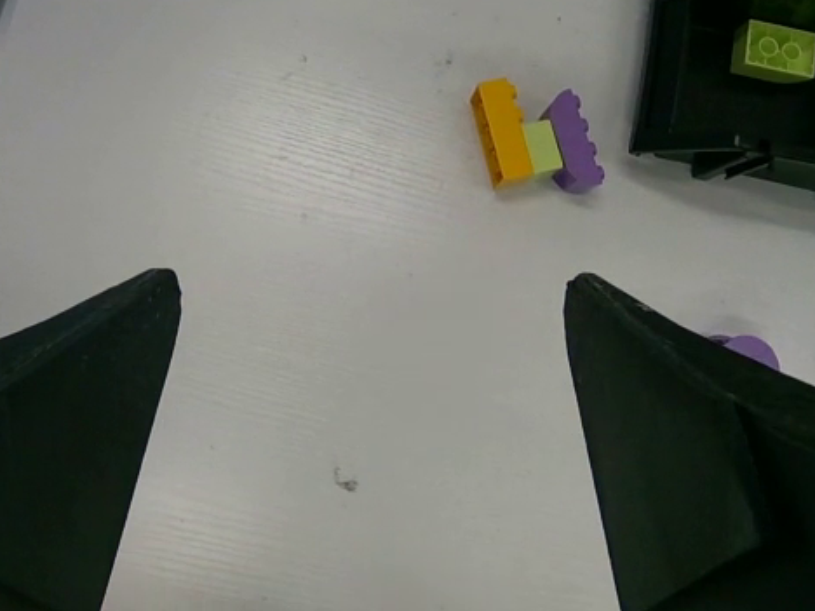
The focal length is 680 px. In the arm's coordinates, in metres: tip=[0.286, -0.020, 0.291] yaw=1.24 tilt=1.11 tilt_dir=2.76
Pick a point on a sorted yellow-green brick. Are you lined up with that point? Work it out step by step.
Sorted yellow-green brick: pixel (775, 47)
Going straight down, the gripper lands at: (346, 333)
Gap right in the image ~ 0.279 m
Gap up in the image ~ 0.185 m
Image right, in the arm's axes = (cos(yaw), sin(yaw)) = (cos(1.24), sin(1.24)) = (0.325, 0.946)
Image up, in the arm's axes = (-sin(yaw), cos(yaw)) = (-0.946, 0.325)
Move = gap right * image right + gap up * image up = 0.279 * (0.325, 0.946) + 0.185 * (-0.946, 0.325) = (-0.084, 0.324) m
Goal = tip + move = (0.286, -0.020) + (-0.084, 0.324) = (0.202, 0.304) m
Length of the move = sqrt((-0.084)**2 + 0.324**2) = 0.335 m
Lined up (within 0.02 m)? 0.335 >= 0.02, so no
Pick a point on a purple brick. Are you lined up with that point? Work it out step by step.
Purple brick: pixel (575, 141)
Going straight down, the gripper lands at: (346, 333)
Gap right in the image ~ 0.138 m
Gap up in the image ~ 0.115 m
Image right, in the arm's axes = (cos(yaw), sin(yaw)) = (cos(1.24), sin(1.24)) = (0.325, 0.946)
Image up, in the arm's axes = (-sin(yaw), cos(yaw)) = (-0.946, 0.325)
Move = gap right * image right + gap up * image up = 0.138 * (0.325, 0.946) + 0.115 * (-0.946, 0.325) = (-0.064, 0.168) m
Goal = tip + move = (0.286, -0.020) + (-0.064, 0.168) = (0.222, 0.148) m
Length of the move = sqrt((-0.064)**2 + 0.168**2) = 0.180 m
Lined up (within 0.02 m)? 0.180 >= 0.02, so no
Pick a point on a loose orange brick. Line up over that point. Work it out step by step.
Loose orange brick: pixel (498, 133)
Going straight down, the gripper lands at: (346, 333)
Gap right in the image ~ 0.090 m
Gap up in the image ~ 0.120 m
Image right, in the arm's axes = (cos(yaw), sin(yaw)) = (cos(1.24), sin(1.24)) = (0.325, 0.946)
Image up, in the arm's axes = (-sin(yaw), cos(yaw)) = (-0.946, 0.325)
Move = gap right * image right + gap up * image up = 0.090 * (0.325, 0.946) + 0.120 * (-0.946, 0.325) = (-0.084, 0.124) m
Goal = tip + move = (0.286, -0.020) + (-0.084, 0.124) = (0.202, 0.104) m
Length of the move = sqrt((-0.084)**2 + 0.124**2) = 0.150 m
Lined up before the move (within 0.02 m)? 0.150 >= 0.02, so no
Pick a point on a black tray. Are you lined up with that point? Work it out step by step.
Black tray: pixel (664, 58)
Going straight down, the gripper lands at: (346, 333)
Gap right in the image ~ 0.195 m
Gap up in the image ~ 0.168 m
Image right, in the arm's axes = (cos(yaw), sin(yaw)) = (cos(1.24), sin(1.24)) = (0.325, 0.946)
Image up, in the arm's axes = (-sin(yaw), cos(yaw)) = (-0.946, 0.325)
Move = gap right * image right + gap up * image up = 0.195 * (0.325, 0.946) + 0.168 * (-0.946, 0.325) = (-0.096, 0.239) m
Goal = tip + move = (0.286, -0.020) + (-0.096, 0.239) = (0.190, 0.219) m
Length of the move = sqrt((-0.096)**2 + 0.239**2) = 0.258 m
Lined up (within 0.02 m)? 0.258 >= 0.02, so no
